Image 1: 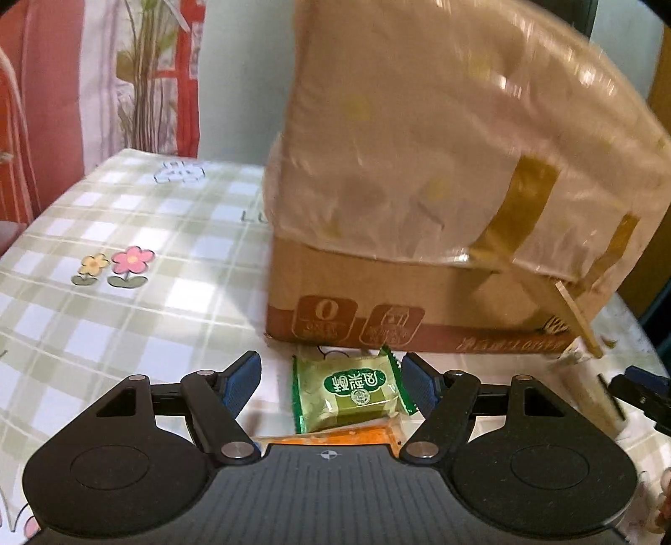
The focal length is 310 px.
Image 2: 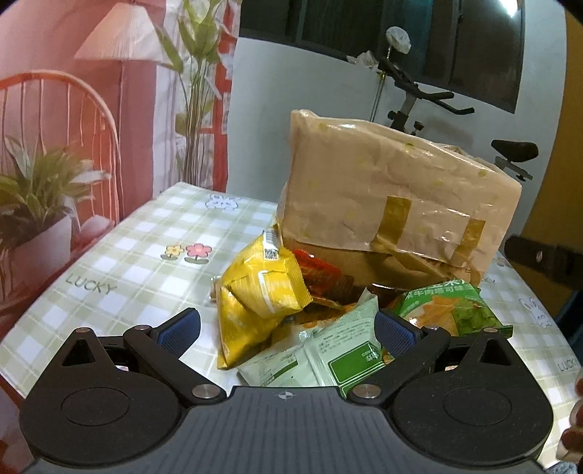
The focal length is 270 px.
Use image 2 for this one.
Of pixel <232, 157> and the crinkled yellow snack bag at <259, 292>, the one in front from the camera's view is the crinkled yellow snack bag at <259, 292>.
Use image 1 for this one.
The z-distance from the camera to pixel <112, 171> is 0.346 meters.
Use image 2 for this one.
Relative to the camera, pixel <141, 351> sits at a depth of 0.075 meters.
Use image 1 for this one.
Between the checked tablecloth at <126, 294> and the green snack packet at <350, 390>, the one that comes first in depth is the green snack packet.
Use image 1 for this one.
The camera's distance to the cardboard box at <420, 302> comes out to 0.182 meters.
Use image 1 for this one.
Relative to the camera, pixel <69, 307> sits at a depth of 0.183 meters.
